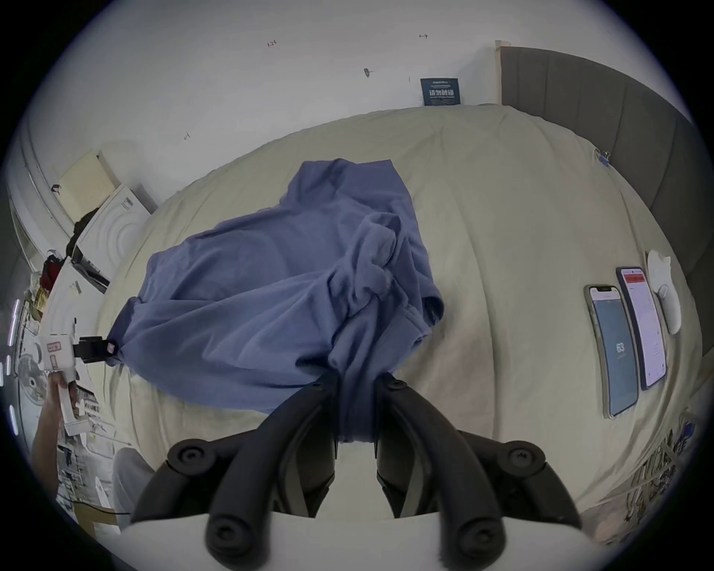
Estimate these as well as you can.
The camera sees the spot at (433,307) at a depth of 0.16 m.
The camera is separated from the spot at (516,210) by 0.21 m.
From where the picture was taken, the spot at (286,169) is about 0.44 m away.
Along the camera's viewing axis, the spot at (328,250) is 0.23 m out.
